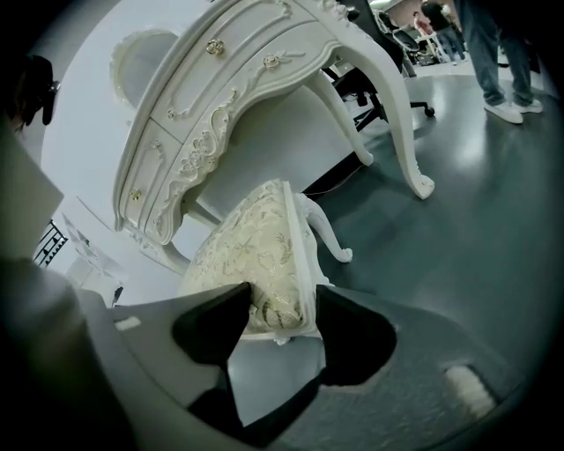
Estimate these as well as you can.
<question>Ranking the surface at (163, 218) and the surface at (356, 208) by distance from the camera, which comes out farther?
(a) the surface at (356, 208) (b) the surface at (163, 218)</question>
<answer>(a)</answer>
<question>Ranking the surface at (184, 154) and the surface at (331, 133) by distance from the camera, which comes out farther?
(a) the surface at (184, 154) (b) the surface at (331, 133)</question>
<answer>(b)</answer>
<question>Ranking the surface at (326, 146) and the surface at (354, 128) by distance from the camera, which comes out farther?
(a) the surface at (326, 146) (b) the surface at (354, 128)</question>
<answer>(a)</answer>
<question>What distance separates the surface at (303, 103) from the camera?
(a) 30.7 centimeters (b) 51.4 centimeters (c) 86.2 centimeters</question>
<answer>(b)</answer>
